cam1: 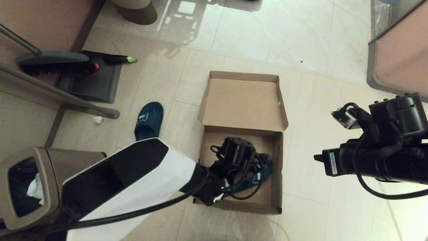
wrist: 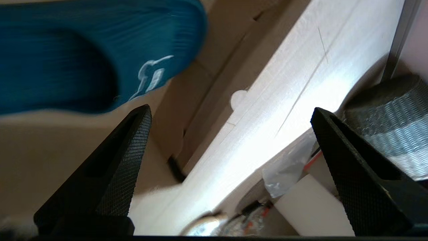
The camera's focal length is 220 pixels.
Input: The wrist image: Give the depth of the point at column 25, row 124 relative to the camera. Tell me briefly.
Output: The depth is 25.3 centimetres.
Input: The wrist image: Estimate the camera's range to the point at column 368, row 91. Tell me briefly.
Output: It's roughly 78.4 centimetres from the lens.
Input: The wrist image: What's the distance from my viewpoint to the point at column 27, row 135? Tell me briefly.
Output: It's about 24.9 centimetres away.
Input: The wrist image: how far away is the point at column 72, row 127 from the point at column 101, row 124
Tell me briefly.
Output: My estimate is 3.5 centimetres.
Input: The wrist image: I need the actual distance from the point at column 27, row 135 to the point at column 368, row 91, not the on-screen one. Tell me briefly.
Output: Roughly 95.2 centimetres in a straight line.
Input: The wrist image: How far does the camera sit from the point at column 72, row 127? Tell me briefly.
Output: I'd estimate 28.6 centimetres.
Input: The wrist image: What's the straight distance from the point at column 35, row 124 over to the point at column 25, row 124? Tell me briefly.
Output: They're about 0.9 centimetres apart.
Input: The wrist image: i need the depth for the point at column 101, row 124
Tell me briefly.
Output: 30.8 centimetres or so.
